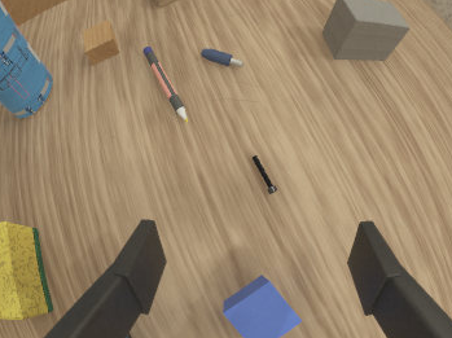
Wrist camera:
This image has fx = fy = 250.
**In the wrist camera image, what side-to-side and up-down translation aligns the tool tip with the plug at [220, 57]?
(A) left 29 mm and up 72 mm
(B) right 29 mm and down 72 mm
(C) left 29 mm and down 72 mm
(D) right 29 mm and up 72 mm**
(A)

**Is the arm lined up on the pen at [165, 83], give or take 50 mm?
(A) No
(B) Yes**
(A)

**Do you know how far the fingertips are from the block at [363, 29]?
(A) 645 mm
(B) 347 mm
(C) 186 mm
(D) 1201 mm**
(C)

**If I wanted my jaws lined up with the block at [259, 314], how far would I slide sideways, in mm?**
Right 1 mm

